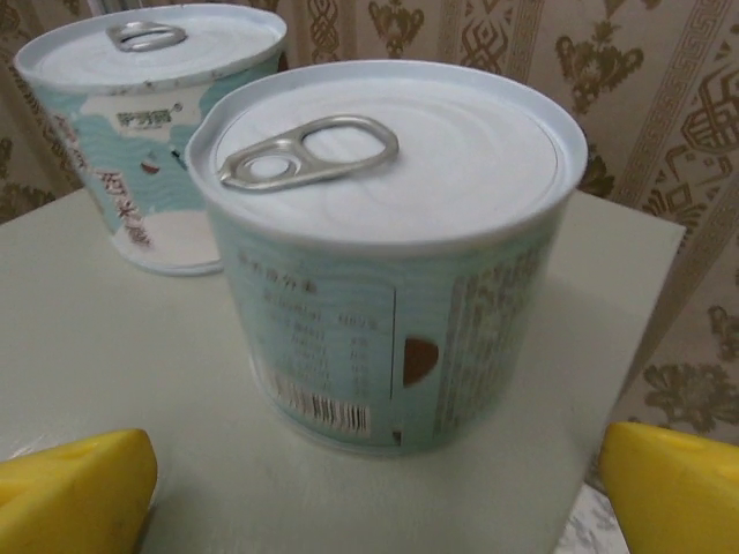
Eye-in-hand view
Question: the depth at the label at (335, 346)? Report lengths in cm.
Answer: 7.9

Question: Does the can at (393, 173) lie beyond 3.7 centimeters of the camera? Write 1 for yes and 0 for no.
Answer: 1

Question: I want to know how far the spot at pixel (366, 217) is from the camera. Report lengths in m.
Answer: 0.068

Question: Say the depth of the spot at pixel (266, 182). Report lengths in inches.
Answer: 2.9

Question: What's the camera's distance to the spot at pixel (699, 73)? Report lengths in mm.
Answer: 230

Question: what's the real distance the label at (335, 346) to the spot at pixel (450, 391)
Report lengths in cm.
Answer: 2.7

